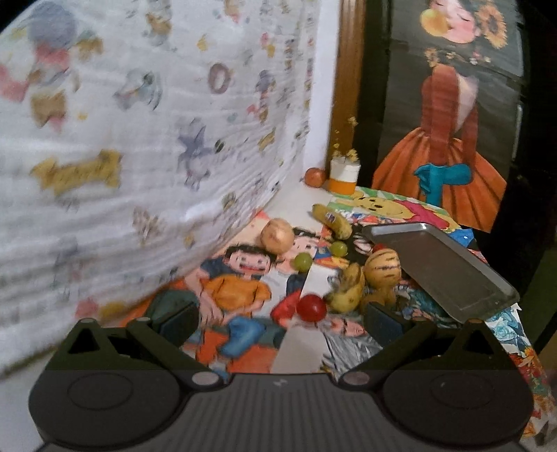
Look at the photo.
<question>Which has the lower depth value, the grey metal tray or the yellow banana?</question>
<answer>The yellow banana.</answer>
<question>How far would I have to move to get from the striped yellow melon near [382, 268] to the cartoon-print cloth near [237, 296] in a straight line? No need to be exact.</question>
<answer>Approximately 180 millimeters.</answer>
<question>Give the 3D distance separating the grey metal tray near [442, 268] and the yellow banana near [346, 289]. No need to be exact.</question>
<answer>Approximately 241 millimeters.</answer>
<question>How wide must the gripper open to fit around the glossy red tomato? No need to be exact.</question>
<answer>Approximately 30 millimeters.</answer>
